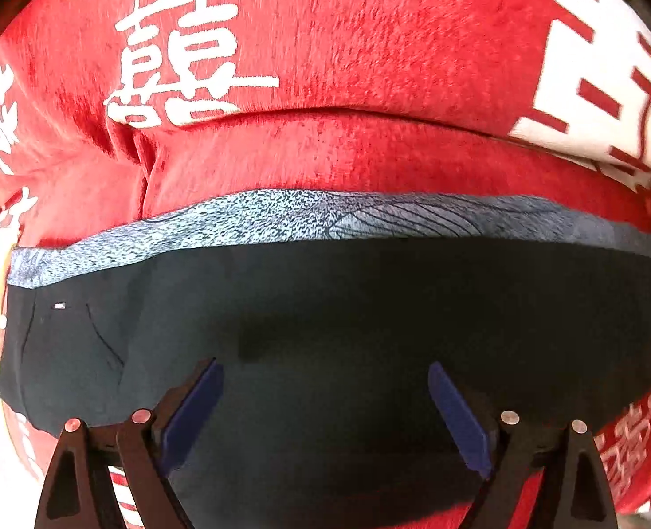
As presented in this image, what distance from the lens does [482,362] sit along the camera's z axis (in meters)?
0.115

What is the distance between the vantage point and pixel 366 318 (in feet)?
0.419

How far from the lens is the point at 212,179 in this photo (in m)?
0.185

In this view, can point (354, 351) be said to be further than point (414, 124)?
No

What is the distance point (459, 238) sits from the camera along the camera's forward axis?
147mm

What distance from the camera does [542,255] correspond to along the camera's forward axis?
14.0 cm

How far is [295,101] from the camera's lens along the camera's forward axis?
14.4 cm

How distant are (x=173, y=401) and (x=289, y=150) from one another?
0.169 m

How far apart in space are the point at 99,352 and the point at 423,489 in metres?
0.220

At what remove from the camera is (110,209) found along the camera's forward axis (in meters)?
0.204

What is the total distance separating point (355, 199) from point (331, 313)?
2.79 inches

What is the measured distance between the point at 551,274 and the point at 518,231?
0.121 ft

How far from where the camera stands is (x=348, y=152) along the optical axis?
0.581 ft

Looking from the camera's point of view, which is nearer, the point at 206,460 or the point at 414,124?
the point at 206,460

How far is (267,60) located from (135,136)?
0.466 feet

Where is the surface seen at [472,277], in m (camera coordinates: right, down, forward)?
(0.080, 0.006, 0.135)

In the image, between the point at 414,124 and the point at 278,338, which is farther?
the point at 414,124

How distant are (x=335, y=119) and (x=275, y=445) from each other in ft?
0.692

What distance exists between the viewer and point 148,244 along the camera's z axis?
0.159 meters

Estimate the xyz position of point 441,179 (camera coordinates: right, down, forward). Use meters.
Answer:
(0.077, -0.057, 0.165)

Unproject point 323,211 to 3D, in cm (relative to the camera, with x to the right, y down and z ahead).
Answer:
(-0.1, -3.1, 15.8)
